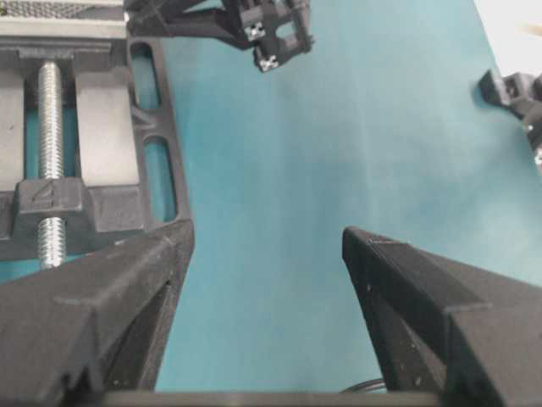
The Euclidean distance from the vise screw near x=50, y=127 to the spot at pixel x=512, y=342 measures twenty-nine centimetres.
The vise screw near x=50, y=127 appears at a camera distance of thirty-two centimetres.
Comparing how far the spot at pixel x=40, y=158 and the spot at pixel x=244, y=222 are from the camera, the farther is the spot at pixel x=244, y=222.
